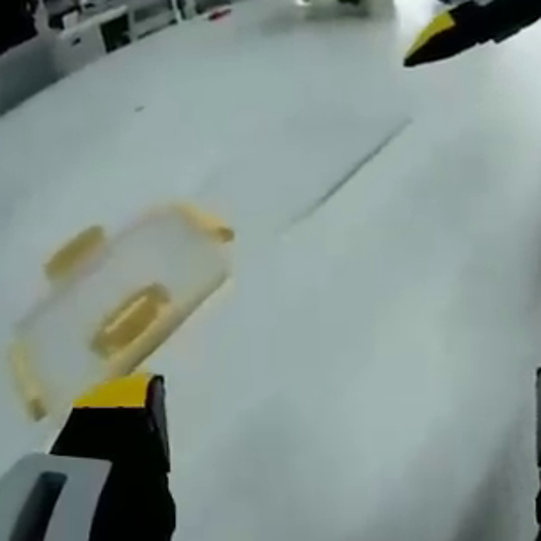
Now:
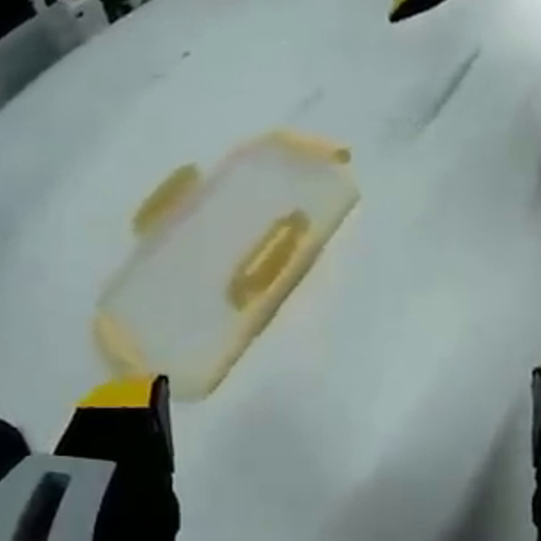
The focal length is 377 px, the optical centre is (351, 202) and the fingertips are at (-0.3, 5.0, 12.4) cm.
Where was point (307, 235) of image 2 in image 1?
[168, 304]
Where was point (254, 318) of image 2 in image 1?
[117, 368]
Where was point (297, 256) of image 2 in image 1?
[157, 321]
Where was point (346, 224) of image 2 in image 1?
[211, 299]
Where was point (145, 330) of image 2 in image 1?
[46, 363]
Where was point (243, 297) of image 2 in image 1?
[106, 349]
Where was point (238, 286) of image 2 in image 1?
[101, 340]
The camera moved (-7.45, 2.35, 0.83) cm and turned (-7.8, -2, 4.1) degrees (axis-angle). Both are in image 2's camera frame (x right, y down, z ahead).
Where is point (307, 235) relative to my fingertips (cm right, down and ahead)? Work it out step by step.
In image 1: (168, 304)
Lens distortion: too large to triangulate
Depth: about 20.2 cm
Right of the camera = (x - centre x) * depth / focal length = (307 - 351) * 20.2 / 377 = -2.4 cm
Down from the camera = (y - centre y) * depth / focal length = (235 - 202) * 20.2 / 377 = 1.8 cm
From the fingertips = (right, down, depth) - fingertips = (-2.4, 1.8, 20.2) - (-0.3, 5.0, 12.4) = (-2.1, -3.2, 7.8) cm
If I closed now, would that point be between the fingertips? no
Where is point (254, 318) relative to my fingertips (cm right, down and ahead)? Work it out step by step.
In image 1: (117, 368)
Lens distortion: too large to triangulate
Depth: about 18.0 cm
Right of the camera: about -4.9 cm
Down from the camera: about 5.9 cm
From the fingertips = (right, down, depth) - fingertips = (-4.9, 5.9, 18.0) - (-0.3, 5.0, 12.4) = (-4.6, 0.9, 5.6) cm
If I closed now, would that point be between the fingertips? no
